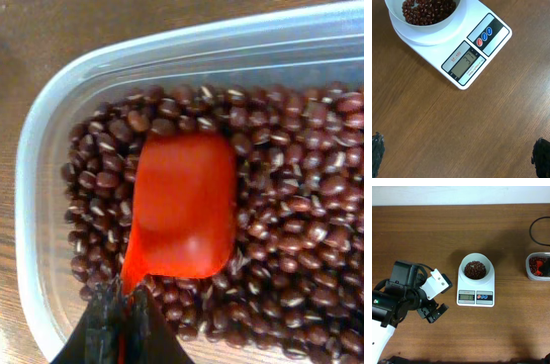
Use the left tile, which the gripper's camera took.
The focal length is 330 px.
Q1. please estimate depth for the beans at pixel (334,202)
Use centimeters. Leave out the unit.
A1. 11.2

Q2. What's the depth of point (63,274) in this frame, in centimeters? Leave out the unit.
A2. 11.9

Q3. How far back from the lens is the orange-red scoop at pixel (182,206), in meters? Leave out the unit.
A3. 0.105

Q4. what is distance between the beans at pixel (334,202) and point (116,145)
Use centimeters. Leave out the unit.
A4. 7.4

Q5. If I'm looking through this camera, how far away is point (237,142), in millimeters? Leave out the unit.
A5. 115

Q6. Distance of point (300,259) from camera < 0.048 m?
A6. nope

